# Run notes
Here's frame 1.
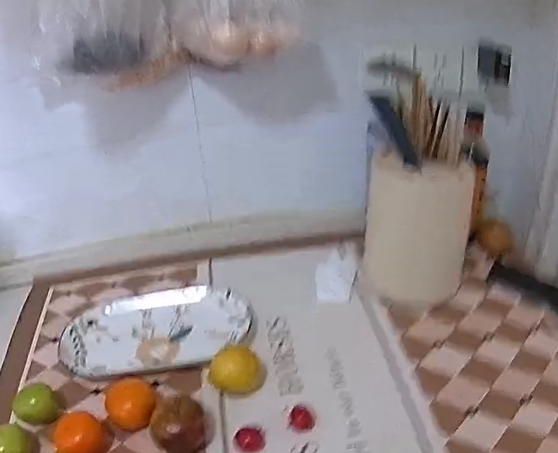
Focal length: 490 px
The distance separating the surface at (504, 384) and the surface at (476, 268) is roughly 26.4 centimetres.
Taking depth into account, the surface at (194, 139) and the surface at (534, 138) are 63.5 centimetres apart.
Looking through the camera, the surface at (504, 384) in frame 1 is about 56.4 centimetres away.
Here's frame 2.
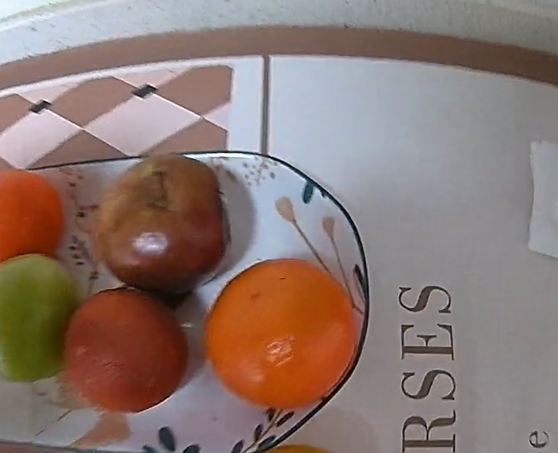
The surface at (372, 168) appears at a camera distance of 28.9 centimetres.
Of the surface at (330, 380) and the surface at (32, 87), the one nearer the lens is the surface at (330, 380).
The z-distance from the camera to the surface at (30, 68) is 35.3 centimetres.
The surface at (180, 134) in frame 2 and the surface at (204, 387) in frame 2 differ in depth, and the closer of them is the surface at (204, 387) in frame 2.
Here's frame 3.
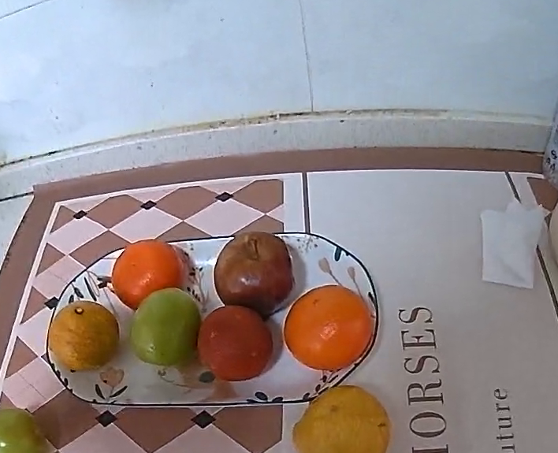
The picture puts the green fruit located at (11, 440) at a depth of 30.3 centimetres.
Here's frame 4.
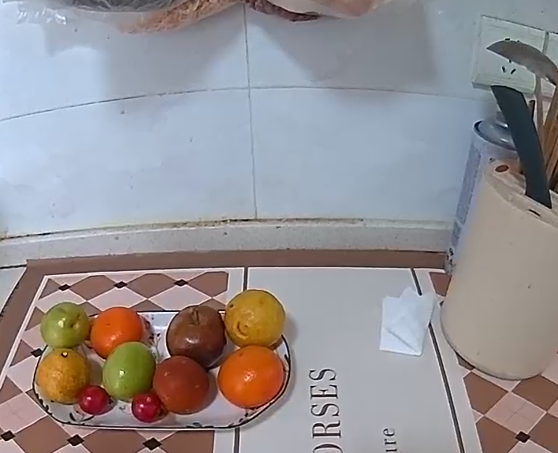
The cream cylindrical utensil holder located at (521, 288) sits 43.5 centimetres from the camera.
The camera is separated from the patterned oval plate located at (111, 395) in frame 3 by 34.4 centimetres.
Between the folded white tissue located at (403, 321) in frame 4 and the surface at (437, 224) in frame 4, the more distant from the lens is the surface at (437, 224) in frame 4.
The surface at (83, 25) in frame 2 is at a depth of 33.9 centimetres.
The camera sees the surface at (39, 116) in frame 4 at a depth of 55.5 centimetres.
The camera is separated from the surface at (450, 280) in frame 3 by 41.4 centimetres.
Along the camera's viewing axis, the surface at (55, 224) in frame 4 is 65.2 centimetres out.
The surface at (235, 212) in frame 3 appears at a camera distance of 49.2 centimetres.
